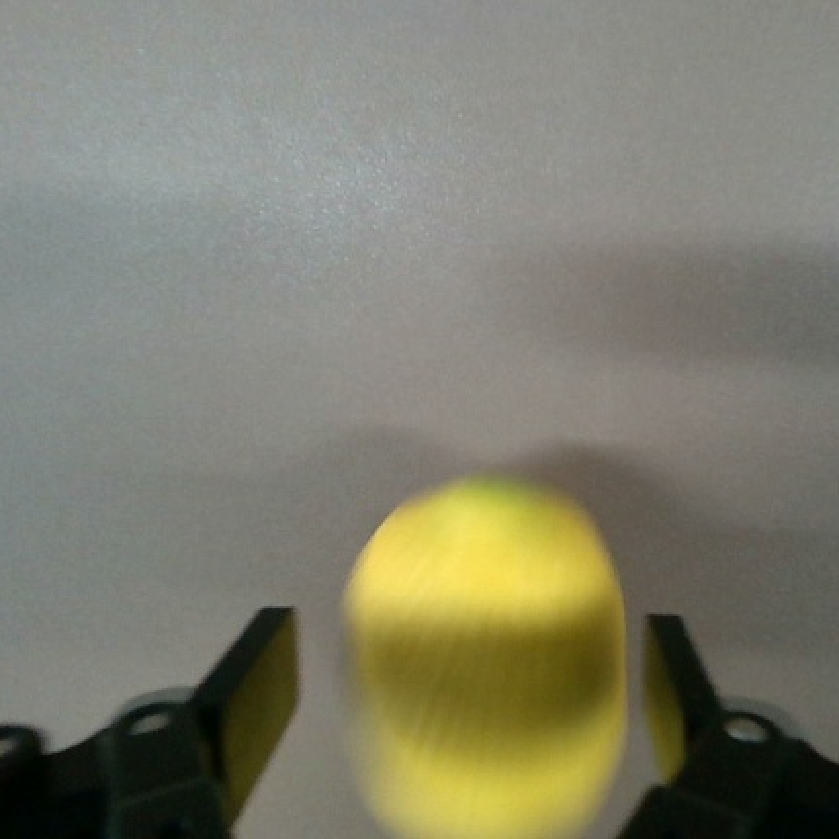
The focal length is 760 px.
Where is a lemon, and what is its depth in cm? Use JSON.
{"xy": [485, 654], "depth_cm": 16.1}
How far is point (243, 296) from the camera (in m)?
0.21
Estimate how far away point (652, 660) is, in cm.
15.7
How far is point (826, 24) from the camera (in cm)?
18.9
